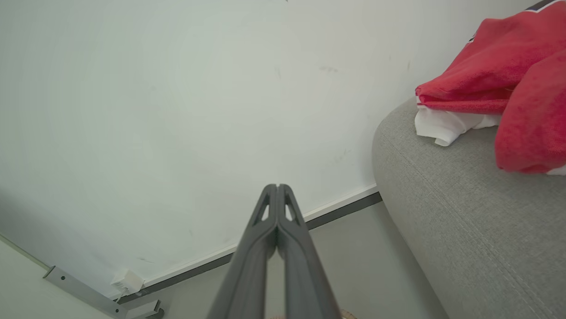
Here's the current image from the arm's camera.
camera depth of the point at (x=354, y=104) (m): 0.563
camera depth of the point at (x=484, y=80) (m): 0.217
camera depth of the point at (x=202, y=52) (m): 0.505
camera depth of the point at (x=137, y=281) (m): 0.863
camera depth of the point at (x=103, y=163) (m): 0.631
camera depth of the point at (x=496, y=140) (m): 0.183
